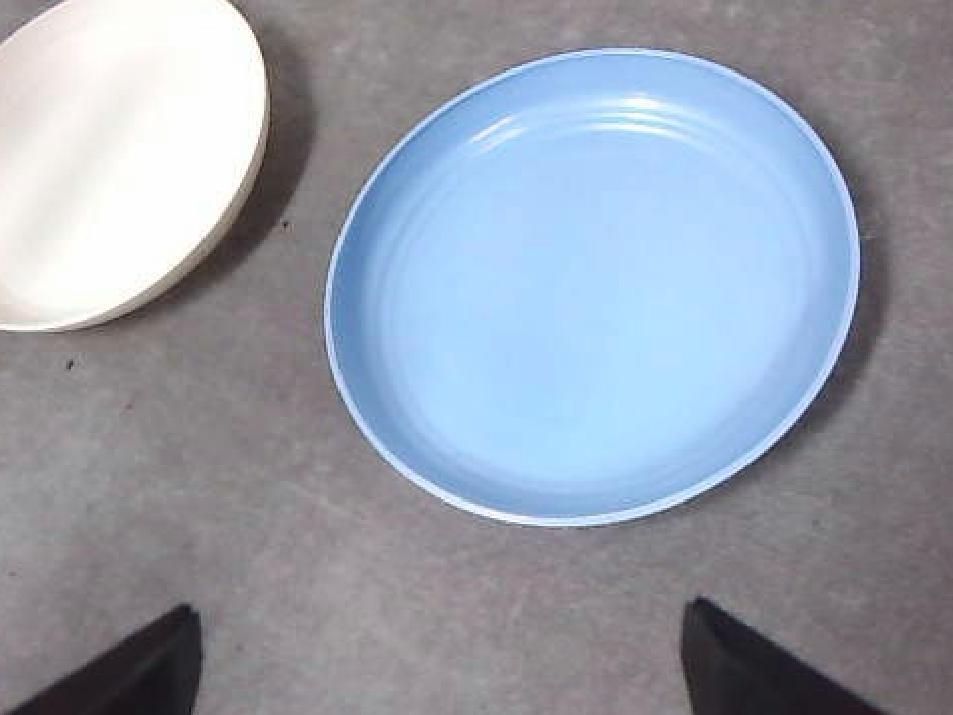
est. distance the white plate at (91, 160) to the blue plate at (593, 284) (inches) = 10.7
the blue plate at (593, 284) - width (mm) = 196
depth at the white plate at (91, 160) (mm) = 464
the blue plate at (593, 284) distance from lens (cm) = 36.0
